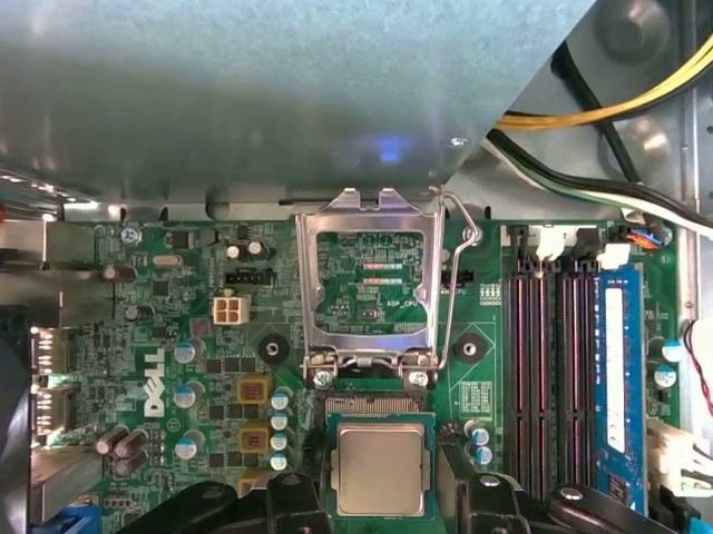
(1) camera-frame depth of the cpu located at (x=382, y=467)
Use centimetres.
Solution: It's roughly 14.9 cm from the lens.
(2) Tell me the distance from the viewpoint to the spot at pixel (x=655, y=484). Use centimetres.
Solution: The camera is 15.3 cm from the spot at pixel (x=655, y=484).
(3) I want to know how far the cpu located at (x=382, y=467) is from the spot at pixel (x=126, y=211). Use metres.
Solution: 0.143 m or so.
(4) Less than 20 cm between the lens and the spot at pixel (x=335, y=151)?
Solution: yes
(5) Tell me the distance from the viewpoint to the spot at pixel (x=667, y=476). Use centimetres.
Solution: 14.6 cm, roughly.
